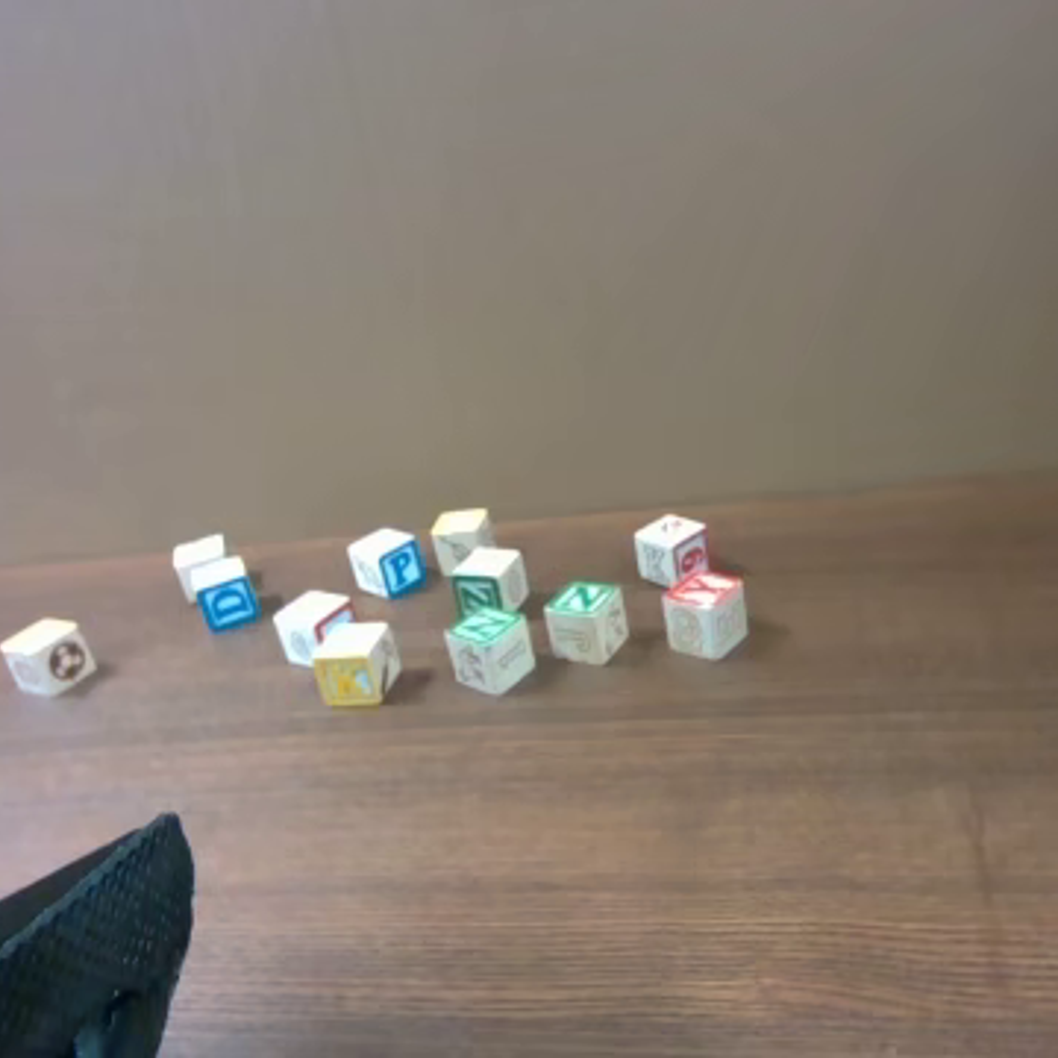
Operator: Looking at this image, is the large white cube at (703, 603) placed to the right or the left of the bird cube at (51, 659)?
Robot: Right
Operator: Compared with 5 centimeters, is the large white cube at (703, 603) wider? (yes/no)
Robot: No
